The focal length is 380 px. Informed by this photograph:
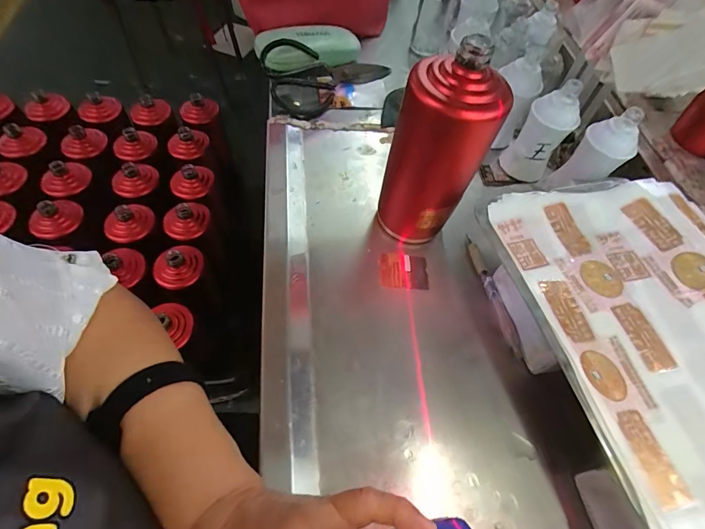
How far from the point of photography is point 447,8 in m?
0.595

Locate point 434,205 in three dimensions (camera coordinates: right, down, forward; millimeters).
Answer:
(80, -57, 366)

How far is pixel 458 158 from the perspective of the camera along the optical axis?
319 millimetres

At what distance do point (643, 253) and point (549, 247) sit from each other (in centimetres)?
9.6

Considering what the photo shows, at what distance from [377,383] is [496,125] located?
23.2 cm

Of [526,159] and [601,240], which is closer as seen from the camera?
[601,240]

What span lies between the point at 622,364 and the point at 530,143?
0.273 metres

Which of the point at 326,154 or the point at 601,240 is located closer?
the point at 601,240

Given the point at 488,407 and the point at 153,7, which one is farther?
the point at 153,7

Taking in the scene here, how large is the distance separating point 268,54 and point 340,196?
214 millimetres

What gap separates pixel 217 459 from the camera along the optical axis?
0.257 metres

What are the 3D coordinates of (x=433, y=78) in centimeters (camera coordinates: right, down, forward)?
(6.4, -14.7, 29.8)

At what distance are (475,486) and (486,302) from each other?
164 millimetres

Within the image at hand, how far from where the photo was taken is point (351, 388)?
32.4 cm

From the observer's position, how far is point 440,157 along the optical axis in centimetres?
32.4

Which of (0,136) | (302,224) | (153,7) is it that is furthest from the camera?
(153,7)

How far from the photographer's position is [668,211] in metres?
0.387

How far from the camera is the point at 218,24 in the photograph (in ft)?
4.652

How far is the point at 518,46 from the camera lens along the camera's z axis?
0.504 metres

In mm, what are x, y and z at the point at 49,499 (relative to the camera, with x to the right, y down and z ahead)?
(-142, 110, 176)

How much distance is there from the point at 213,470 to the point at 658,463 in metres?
0.306

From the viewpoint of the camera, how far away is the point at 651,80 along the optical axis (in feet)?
1.179

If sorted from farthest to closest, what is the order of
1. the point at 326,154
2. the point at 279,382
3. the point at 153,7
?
the point at 153,7 > the point at 326,154 > the point at 279,382
